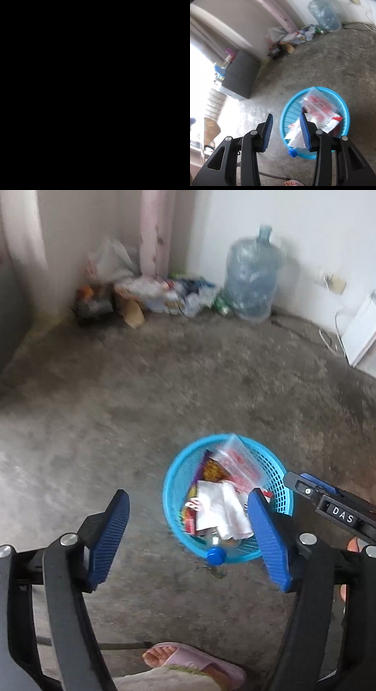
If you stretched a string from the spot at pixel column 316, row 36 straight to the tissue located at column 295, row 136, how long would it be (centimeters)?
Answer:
98.8 cm.
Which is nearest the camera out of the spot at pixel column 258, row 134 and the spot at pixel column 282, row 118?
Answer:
The spot at pixel column 258, row 134.
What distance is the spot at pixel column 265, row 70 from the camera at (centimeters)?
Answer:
109.0 cm.
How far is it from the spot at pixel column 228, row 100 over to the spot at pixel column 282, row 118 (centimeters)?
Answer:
182.8 cm.
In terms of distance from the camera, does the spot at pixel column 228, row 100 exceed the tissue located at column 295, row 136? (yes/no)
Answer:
Yes.
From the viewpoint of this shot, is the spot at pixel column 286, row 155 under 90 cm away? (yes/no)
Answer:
Yes.
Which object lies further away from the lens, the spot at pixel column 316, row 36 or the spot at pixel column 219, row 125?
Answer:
The spot at pixel column 219, row 125.
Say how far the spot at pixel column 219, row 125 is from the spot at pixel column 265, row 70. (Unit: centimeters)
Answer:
178.7 cm.
